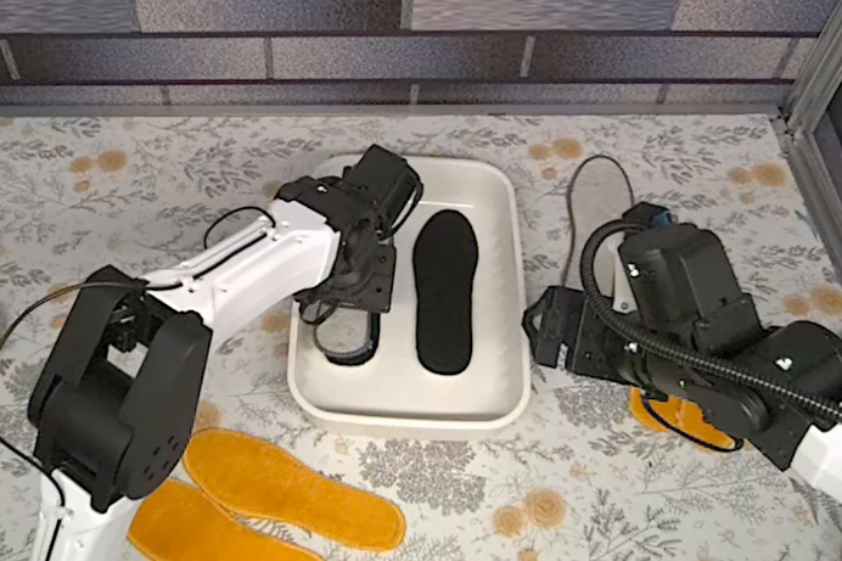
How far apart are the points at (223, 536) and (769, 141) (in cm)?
87.9
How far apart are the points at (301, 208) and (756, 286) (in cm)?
64.2
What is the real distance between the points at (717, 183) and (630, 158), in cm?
11.3
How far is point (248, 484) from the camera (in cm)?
89.4
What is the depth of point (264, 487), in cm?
89.3
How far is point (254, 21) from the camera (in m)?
1.168
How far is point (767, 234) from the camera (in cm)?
111.0
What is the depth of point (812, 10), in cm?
115.7
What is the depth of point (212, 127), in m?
1.219
